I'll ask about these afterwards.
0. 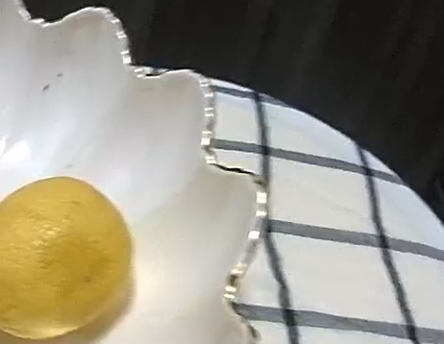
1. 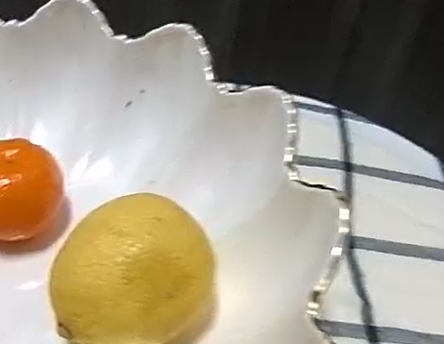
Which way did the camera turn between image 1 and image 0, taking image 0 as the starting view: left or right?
left
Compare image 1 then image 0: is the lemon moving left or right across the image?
left
